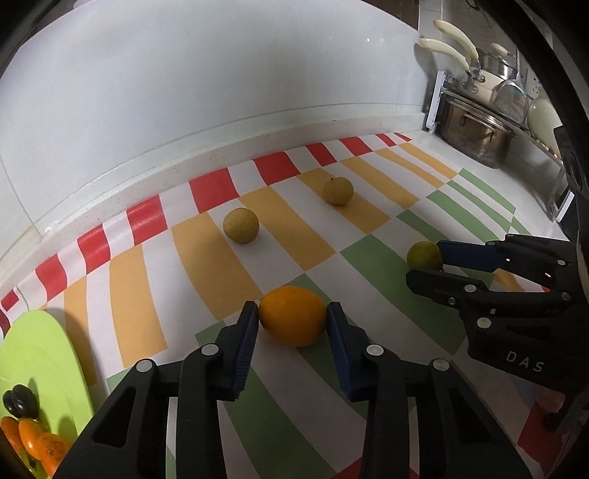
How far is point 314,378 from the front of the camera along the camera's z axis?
10.8cm

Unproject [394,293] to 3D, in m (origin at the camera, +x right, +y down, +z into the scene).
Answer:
(0.071, 0.030, 0.144)

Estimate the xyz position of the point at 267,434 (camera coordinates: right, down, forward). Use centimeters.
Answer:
(-1.3, 9.4, 8.7)

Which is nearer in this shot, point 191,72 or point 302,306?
point 302,306

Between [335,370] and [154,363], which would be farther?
[335,370]

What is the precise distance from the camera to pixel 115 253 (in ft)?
0.539

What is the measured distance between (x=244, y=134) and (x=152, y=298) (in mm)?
186

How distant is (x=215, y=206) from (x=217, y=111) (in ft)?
0.330

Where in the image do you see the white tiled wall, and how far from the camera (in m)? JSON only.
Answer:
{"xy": [183, 92], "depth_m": 0.155}

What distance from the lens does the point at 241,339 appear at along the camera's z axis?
8.8 cm

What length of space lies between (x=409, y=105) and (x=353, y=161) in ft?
0.926

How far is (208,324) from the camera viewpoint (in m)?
0.129

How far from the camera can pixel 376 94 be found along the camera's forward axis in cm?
30.1

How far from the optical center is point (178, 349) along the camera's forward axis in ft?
0.381

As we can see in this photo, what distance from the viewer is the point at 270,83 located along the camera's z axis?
0.200 m

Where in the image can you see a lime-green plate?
(40, 368)

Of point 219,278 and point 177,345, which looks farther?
point 219,278

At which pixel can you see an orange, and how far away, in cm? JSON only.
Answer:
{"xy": [292, 315], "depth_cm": 10.7}

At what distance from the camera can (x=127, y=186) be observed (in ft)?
0.546

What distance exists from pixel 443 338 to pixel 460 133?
18.31 inches
